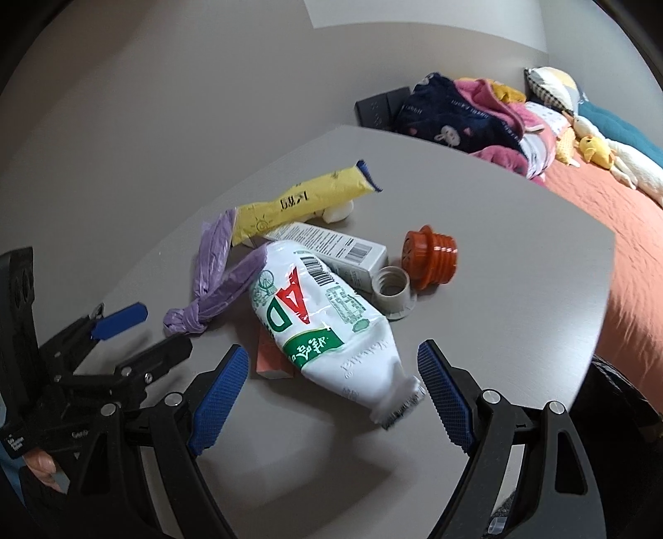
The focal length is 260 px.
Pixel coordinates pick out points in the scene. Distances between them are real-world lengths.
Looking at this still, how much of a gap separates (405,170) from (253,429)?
307mm

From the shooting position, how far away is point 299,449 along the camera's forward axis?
0.13 m

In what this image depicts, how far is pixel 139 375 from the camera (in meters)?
0.10

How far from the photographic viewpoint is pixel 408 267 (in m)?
0.16

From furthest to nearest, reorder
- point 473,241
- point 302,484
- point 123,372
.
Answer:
1. point 473,241
2. point 302,484
3. point 123,372

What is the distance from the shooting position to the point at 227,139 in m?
0.33

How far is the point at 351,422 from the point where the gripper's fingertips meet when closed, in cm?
5.2

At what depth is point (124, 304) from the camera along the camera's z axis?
0.28 meters

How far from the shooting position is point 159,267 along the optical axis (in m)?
0.30

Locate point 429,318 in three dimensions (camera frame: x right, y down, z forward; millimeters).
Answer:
(66, 27, 165)

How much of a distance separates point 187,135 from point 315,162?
20.5cm

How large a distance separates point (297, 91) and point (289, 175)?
16.9 centimetres

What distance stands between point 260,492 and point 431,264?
187mm

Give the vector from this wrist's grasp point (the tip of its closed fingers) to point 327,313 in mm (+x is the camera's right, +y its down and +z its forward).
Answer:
(-5, -17, 19)

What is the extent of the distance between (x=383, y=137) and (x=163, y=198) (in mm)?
362

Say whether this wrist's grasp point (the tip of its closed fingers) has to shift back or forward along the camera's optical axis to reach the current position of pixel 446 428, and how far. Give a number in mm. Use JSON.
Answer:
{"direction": "back", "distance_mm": 53}

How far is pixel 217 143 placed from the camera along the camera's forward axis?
32.6cm

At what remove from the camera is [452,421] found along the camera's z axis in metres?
0.07

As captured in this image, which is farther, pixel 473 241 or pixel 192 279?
pixel 192 279

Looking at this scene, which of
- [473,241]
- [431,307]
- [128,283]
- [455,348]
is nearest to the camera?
[455,348]

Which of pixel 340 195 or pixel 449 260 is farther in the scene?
pixel 340 195

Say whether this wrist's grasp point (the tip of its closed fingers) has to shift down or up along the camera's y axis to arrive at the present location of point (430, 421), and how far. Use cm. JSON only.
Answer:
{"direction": "down", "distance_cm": 4.7}

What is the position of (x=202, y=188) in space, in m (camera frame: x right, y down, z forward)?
(-0.211, -0.147, 0.353)

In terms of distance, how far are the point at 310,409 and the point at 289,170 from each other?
33.1 centimetres

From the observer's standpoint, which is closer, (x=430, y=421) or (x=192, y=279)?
(x=430, y=421)

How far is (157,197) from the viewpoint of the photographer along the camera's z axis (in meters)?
0.31

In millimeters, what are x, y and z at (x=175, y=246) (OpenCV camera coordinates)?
(-233, -49, 323)
